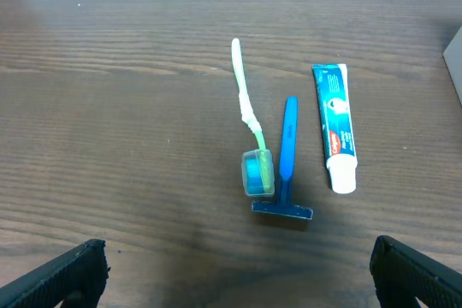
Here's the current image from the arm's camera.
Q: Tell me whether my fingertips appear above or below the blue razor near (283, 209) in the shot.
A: In the shot, the fingertips are below the blue razor near (283, 209).
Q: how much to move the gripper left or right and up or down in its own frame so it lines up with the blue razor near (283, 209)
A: You'd move 3.6 cm to the right and 4.8 cm down.
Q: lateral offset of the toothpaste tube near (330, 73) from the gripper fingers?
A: 9.1 cm to the right, approximately.
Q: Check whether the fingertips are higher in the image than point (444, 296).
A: Yes.
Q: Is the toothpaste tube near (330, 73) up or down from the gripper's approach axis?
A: The gripper should go up.
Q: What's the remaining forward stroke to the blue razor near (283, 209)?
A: It's 8.7 cm.
